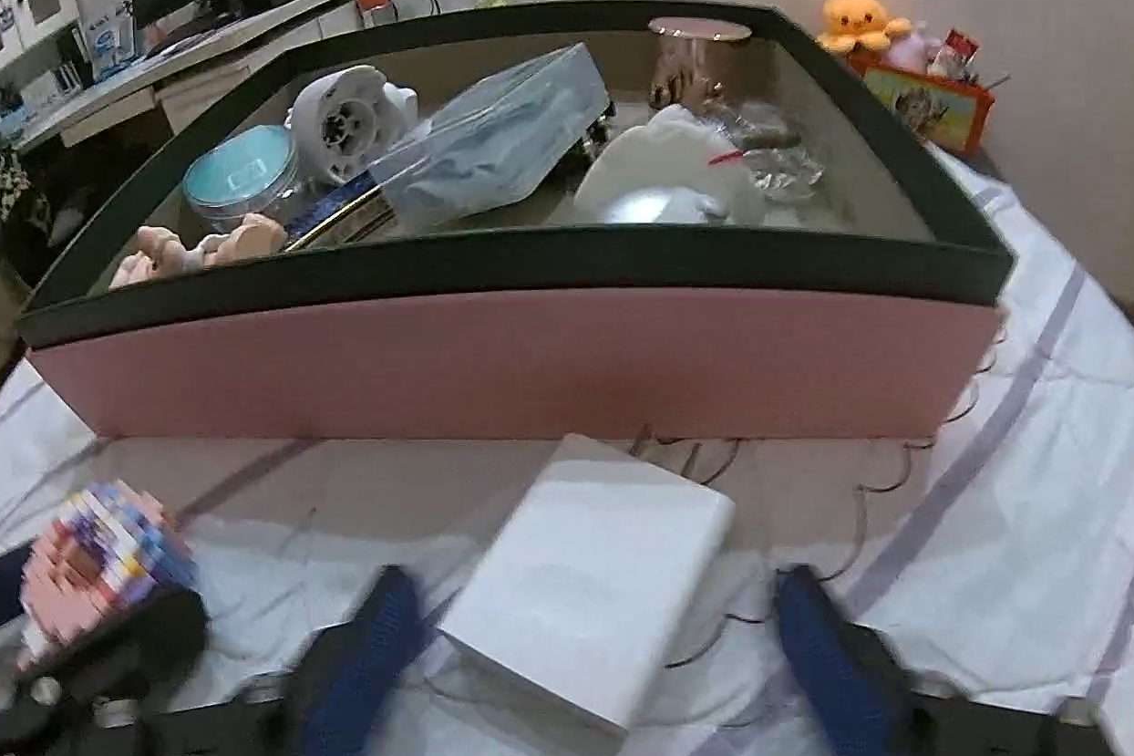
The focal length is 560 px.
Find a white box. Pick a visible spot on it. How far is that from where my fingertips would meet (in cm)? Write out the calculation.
Where the fingertips would meet: pixel (598, 584), depth ≈ 12.9 cm
White box: pixel (576, 600), depth ≈ 9.6 cm
Ahead = object depth − fingertip depth = 9.6 − 12.9 = -3.3 cm
Right of the fingertips ≈ -0.4 cm
Down from the fingertips ≈ -0.6 cm
Distance = √(ahead² + right² + down²) = √((-3.3)² + (-0.4)² + (-0.6)²) = 3.4 cm
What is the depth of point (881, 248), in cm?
9.1
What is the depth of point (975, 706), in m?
0.061
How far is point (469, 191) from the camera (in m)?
0.166
